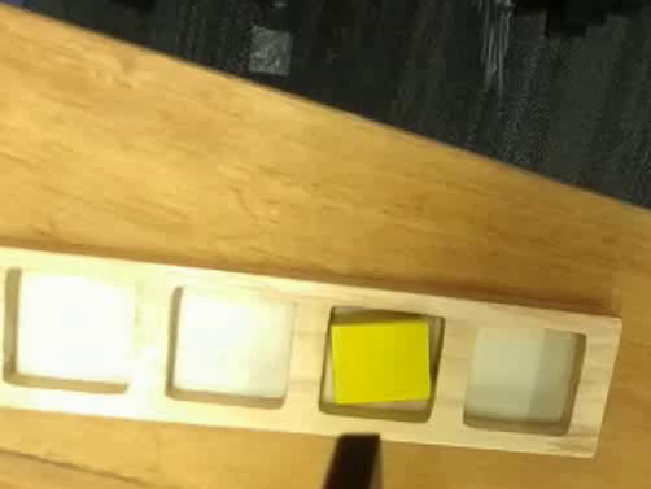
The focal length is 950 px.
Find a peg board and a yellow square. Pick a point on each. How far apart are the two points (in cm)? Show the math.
Peg board: pixel (108, 333), depth ≈ 31.4 cm
Yellow square: pixel (379, 349), depth ≈ 31.6 cm
Gap across the image ≈ 8.9 cm
Depth gap = 31.6 − 31.4 = 0.2 cm
Total distance = √(gap across the image² + depth gap²) = √(8.9² + 0.2²) = 8.9 cm
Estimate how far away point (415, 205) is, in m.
0.320
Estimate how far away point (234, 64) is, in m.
1.135
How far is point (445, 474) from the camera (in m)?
0.348
